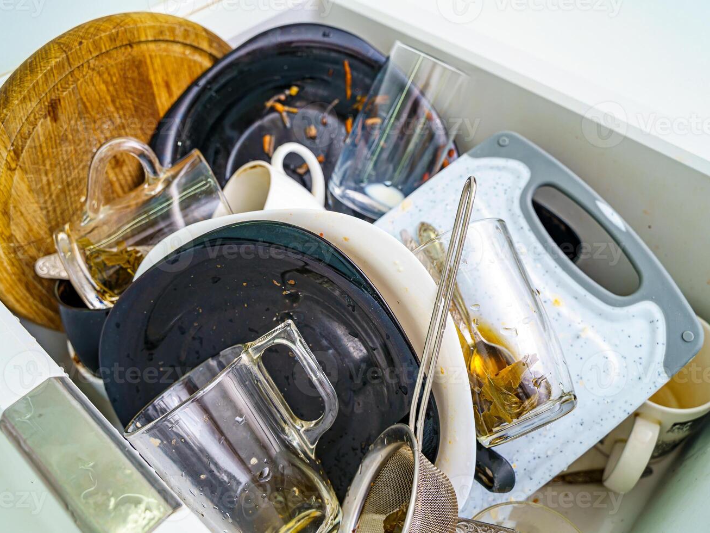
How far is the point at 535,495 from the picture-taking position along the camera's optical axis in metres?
0.58

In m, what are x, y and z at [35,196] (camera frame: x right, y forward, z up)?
(-0.30, 0.55, 0.07)

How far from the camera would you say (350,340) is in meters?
0.43

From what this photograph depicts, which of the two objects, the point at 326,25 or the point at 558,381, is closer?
the point at 558,381

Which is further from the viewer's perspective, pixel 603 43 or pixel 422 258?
pixel 603 43

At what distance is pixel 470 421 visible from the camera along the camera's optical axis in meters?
0.42

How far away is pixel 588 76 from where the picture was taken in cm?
73

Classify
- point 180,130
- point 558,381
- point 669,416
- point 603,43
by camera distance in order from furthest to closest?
point 603,43 → point 180,130 → point 669,416 → point 558,381

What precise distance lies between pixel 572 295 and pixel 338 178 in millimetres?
280

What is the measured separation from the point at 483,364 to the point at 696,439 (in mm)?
287

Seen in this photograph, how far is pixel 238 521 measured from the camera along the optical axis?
0.41 m

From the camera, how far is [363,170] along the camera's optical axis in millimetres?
667

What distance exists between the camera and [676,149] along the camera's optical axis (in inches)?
21.9

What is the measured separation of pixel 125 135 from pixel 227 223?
25 cm

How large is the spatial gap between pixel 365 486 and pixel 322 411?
78mm

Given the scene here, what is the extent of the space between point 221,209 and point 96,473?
278mm

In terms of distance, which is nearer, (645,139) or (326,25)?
(645,139)

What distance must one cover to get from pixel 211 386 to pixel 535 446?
0.99 feet

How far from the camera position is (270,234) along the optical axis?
411mm

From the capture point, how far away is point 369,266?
43cm

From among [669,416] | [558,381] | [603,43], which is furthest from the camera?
[603,43]

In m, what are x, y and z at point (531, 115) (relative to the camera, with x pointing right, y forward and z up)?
(0.19, 0.65, 0.17)

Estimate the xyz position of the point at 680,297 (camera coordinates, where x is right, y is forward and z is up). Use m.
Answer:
(0.30, 0.54, -0.03)
